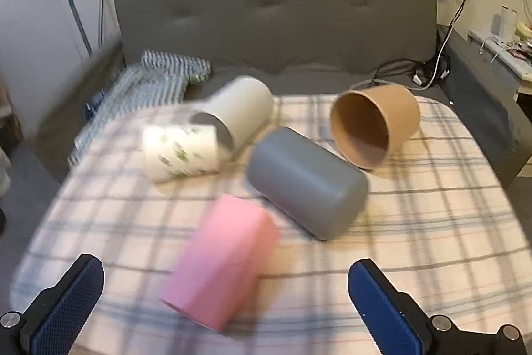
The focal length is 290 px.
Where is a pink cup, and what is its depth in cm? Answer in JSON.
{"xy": [212, 277], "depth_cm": 19.3}
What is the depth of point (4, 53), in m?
1.287
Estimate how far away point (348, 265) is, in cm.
23.2
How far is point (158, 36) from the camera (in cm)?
97.1
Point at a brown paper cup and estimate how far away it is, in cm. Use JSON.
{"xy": [371, 122], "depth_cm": 34.5}
